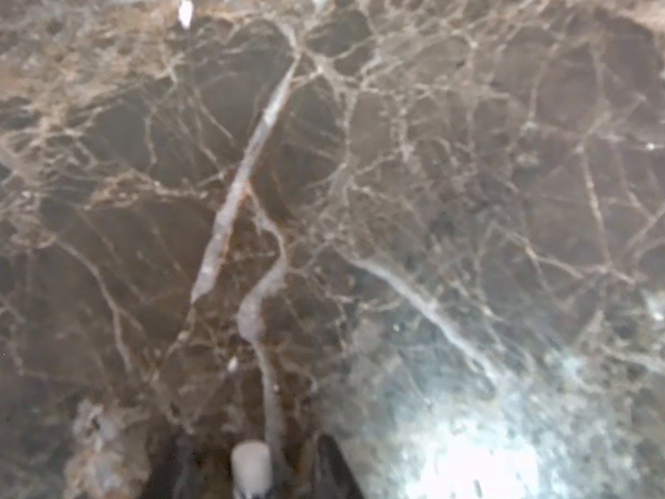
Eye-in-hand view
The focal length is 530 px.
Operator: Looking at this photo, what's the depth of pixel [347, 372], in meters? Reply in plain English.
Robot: The distance between the lens and pixel [347, 372] is 0.103 m.
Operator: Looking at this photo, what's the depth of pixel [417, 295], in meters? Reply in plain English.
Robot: The distance between the lens and pixel [417, 295] is 0.103 m.
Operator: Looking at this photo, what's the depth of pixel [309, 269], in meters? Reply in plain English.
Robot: The distance between the lens and pixel [309, 269] is 0.099 m.
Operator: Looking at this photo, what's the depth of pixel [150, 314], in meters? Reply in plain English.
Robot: The distance between the lens and pixel [150, 314] is 0.096 m.
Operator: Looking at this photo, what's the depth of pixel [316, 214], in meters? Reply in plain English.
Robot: The distance between the lens and pixel [316, 214] is 0.097 m.
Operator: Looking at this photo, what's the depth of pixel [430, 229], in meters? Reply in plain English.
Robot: The distance between the lens and pixel [430, 229] is 0.101 m.
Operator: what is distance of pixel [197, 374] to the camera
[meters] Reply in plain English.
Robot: The depth at pixel [197, 374] is 0.099 m.
